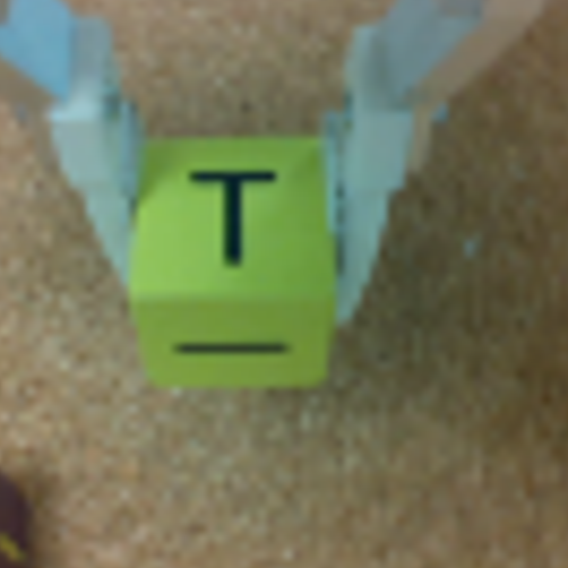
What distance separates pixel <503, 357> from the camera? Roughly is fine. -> About 25cm
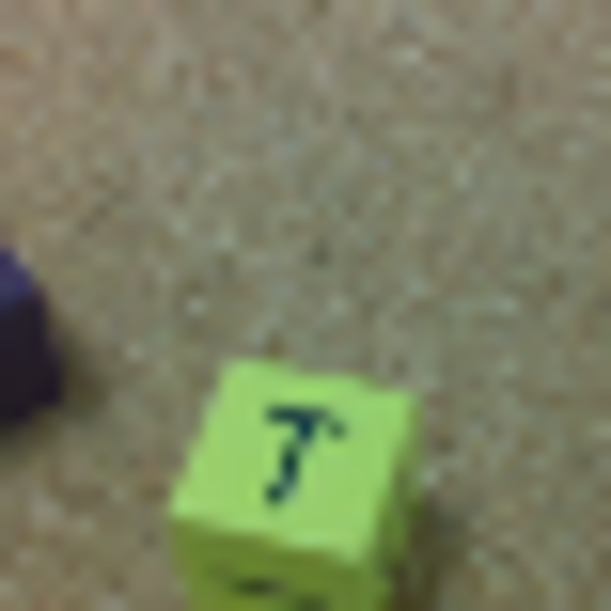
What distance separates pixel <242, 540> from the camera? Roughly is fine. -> About 27cm
